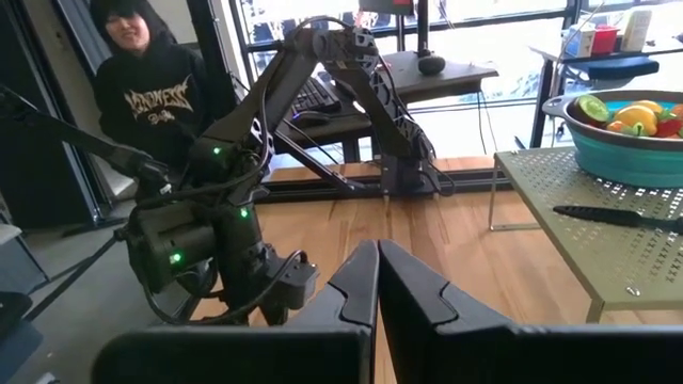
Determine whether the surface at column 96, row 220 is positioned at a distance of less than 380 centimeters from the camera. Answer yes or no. yes
